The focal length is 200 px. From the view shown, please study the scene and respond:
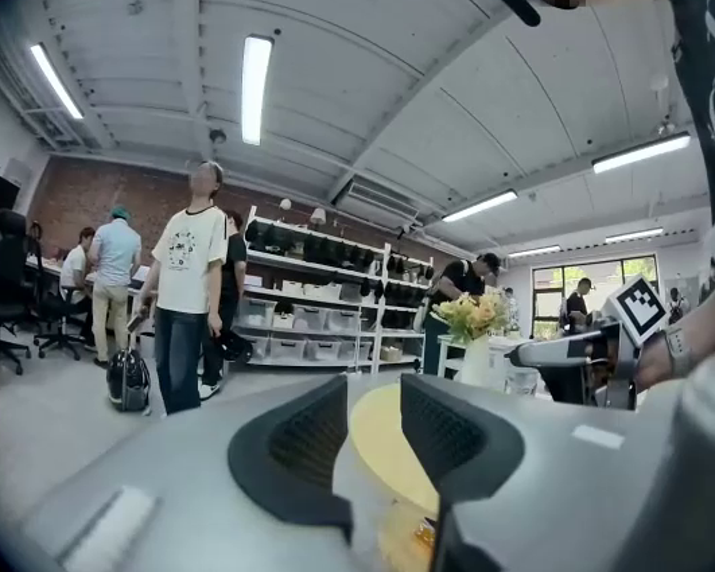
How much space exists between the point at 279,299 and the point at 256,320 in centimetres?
53.2

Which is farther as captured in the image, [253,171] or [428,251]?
[428,251]

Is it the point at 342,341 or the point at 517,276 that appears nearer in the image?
the point at 342,341

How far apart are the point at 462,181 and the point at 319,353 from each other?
315.2cm

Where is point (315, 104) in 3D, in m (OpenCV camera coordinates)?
(-0.470, -1.879, 1.647)

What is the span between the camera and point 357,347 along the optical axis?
271.7 cm

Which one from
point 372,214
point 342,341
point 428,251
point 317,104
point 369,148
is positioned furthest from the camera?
point 428,251

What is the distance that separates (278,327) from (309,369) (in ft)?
2.694

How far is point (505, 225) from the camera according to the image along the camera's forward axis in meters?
3.480

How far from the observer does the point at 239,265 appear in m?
1.730

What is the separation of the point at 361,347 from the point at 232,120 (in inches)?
135.47

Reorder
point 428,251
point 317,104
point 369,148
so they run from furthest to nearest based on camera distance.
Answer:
point 428,251 → point 369,148 → point 317,104

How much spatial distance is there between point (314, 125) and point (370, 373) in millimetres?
3358

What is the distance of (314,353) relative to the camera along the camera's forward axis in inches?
99.85

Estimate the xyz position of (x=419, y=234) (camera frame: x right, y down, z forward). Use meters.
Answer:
(1.272, -1.061, 3.964)

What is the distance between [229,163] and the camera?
105.45 inches

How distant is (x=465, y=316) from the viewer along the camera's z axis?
0.462m

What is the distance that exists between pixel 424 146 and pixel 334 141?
1116 millimetres

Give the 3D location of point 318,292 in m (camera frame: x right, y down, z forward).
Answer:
(-0.516, 0.090, 2.653)

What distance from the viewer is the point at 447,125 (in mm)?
1663

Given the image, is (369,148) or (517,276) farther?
(517,276)

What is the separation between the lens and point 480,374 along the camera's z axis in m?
0.439

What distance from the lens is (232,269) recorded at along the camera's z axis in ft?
5.744
